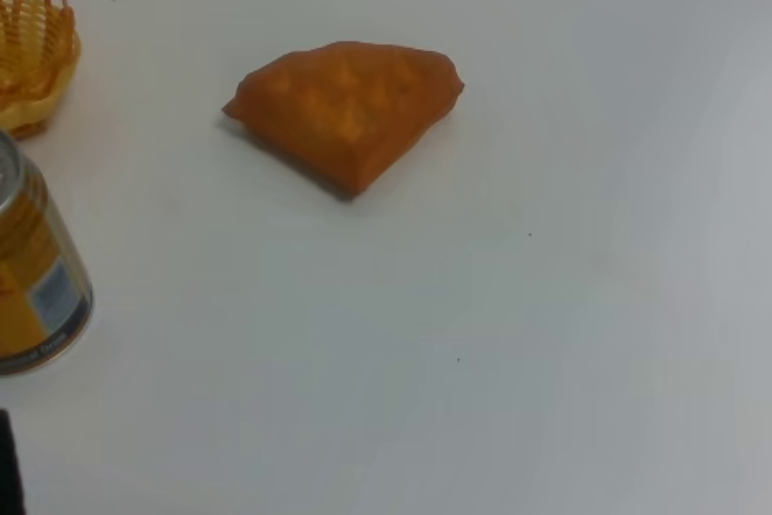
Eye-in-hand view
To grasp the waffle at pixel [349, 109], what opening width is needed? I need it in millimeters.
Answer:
80 mm
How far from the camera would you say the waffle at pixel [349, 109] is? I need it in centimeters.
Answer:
47 cm
